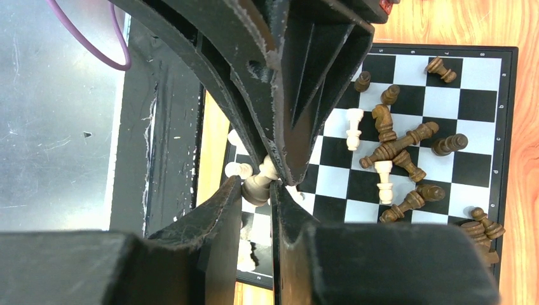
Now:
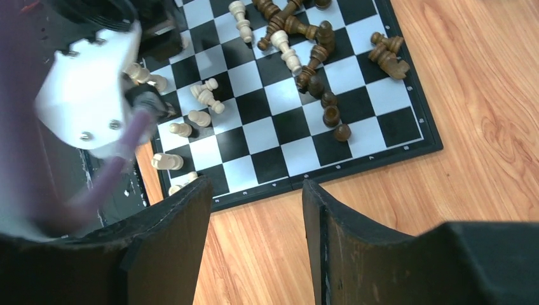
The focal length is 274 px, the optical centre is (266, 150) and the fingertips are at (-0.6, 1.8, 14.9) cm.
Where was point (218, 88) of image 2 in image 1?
[305, 178]
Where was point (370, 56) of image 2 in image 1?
[465, 230]
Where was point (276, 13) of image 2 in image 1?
[392, 141]
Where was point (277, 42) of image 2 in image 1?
[380, 170]
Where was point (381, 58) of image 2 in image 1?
[475, 238]
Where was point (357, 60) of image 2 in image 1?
[447, 220]
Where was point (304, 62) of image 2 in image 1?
[396, 200]
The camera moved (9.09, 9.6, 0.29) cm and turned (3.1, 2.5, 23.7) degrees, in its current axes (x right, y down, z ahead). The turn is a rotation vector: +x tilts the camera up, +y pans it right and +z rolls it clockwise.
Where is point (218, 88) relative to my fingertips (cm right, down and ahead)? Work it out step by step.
In image 1: (305, 178)
Lens distortion: small
Corrected for the turn = (305, 178) rotated by (-3.1, -2.5, -23.7) degrees = (304, 177)
Parallax in y = 177 - 88 = 89 px
Pixels from centre = 177 - 150 = 27 px
Depth = (focal length × move down - pixels from centre × move ahead) / parallax = (274 × 9.6 - 27 × 0.29) / 89 = (2630.4 - 7.83) / 89 = 2622.57 / 89 = 29.5 cm
Right of the camera = (x - centre x) × depth / focal length = (218 - 266) × 29.5 / 274 = -5.2 cm
Down from the camera = (y - centre y) × depth / focal length = (88 - 150) × 29.5 / 274 = -6.7 cm
Offset = (right, down, depth) - fingertips = (-5.2, -6.7, 29.5) - (-0.6, 1.8, 14.9) = (-4.6, -8.5, 14.6) cm
Would the fingertips close on that exact spot? no
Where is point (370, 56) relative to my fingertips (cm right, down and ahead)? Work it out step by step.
In image 1: (465, 230)
Lens distortion: small
Corrected for the turn = (465, 230) rotated by (-3.1, -2.5, -23.7) degrees = (467, 160)
Parallax in y = 160 - 56 = 104 px
Pixels from centre = 160 - 150 = 10 px
Depth = (focal length × move down - pixels from centre × move ahead) / parallax = (274 × 9.6 - 10 × 0.29) / 104 = (2630.4 - 2.9) / 104 = 2627.5 / 104 = 25.3 cm
Right of the camera ≈ 9.7 cm
Down from the camera ≈ -8.8 cm
Offset = (right, down, depth) - fingertips = (9.7, -8.8, 25.3) - (-0.6, 1.8, 14.9) = (10.3, -10.6, 10.4) cm
Would the fingertips close on that exact spot? no
